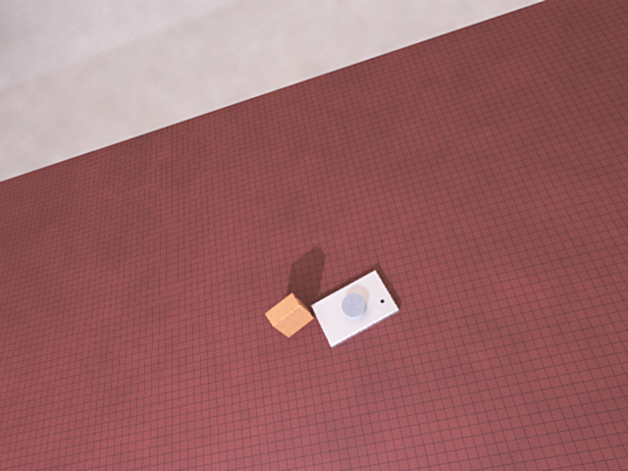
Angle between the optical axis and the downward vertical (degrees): 30
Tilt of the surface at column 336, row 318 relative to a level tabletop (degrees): 0
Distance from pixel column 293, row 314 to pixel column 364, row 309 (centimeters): 8
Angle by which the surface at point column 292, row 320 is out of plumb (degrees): 0
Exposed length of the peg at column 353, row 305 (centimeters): 1
